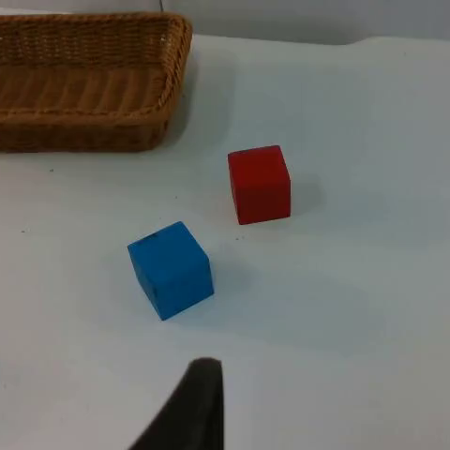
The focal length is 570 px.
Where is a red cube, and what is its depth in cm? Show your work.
Position in the image: (260, 177)
Endpoints: (254, 148), (266, 219)
Size in pixels = √((266 − 254)² + (219 − 148)²) = 72 px
Physical size ≈ 6.6 cm
Distance from the camera = focal length × physical size ÷ size in pixels = 570 × 6.6 ÷ 72 = 52.2 cm
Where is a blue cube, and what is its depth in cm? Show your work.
Position in the image: (170, 262)
Endpoints: (155, 233), (191, 305)
Size in pixels = √((191 − 155)² + (305 − 233)²) = 80 px
Physical size ≈ 6.7 cm
Distance from the camera = focal length × physical size ÷ size in pixels = 570 × 6.7 ÷ 80 = 47.7 cm
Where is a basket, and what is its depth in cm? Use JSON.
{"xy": [59, 82], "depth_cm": 67.9}
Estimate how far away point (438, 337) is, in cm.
44.6
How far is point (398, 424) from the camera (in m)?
0.403
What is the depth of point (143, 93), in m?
0.658
